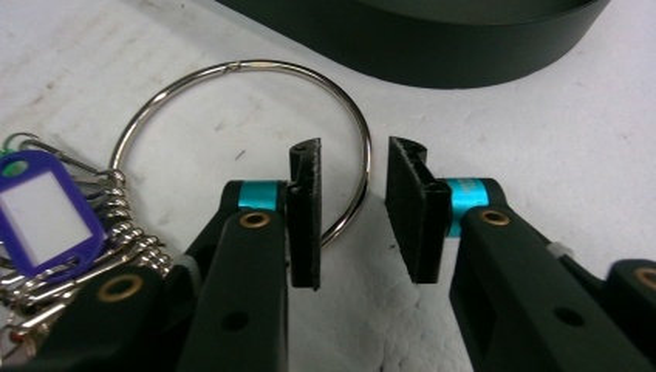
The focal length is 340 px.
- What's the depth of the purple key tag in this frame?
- Somewhere near 9.5 centimetres.
